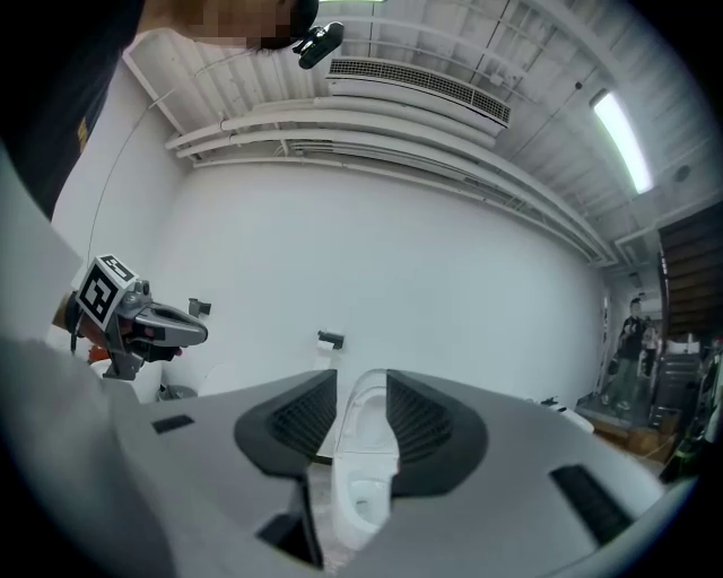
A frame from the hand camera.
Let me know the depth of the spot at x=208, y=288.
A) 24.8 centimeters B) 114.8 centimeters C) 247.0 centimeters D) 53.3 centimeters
B
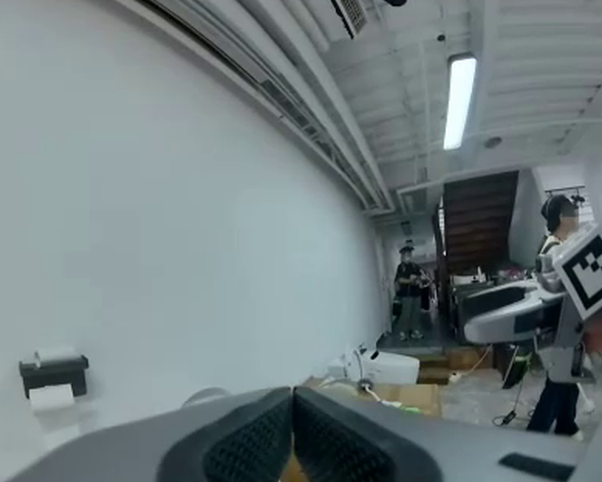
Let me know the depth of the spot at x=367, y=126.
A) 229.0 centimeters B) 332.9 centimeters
A
